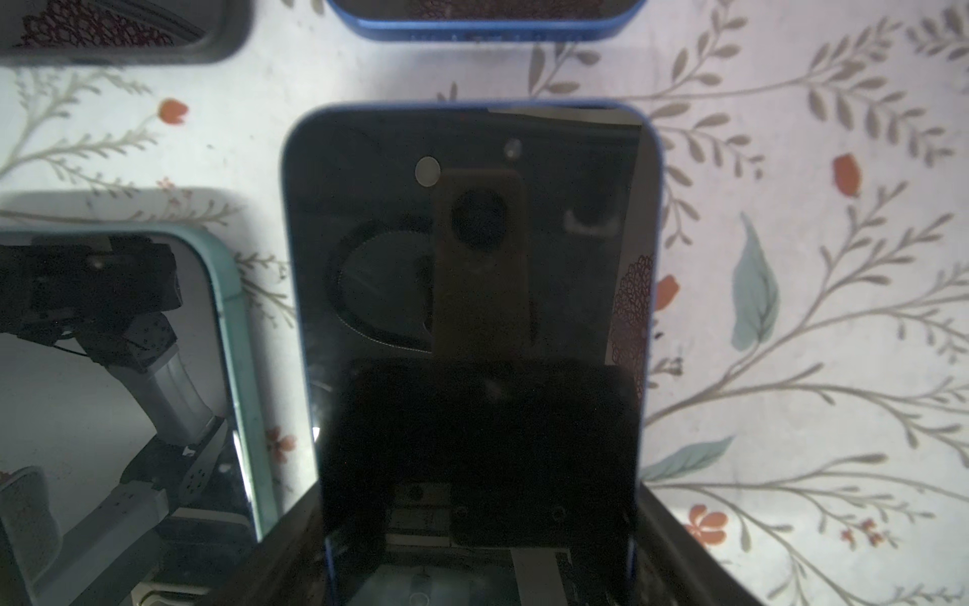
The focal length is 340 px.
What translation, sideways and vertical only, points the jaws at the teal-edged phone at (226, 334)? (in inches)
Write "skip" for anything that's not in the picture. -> Left 2.3 inches, up 1.7 inches.
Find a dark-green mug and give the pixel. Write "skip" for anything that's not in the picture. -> skip
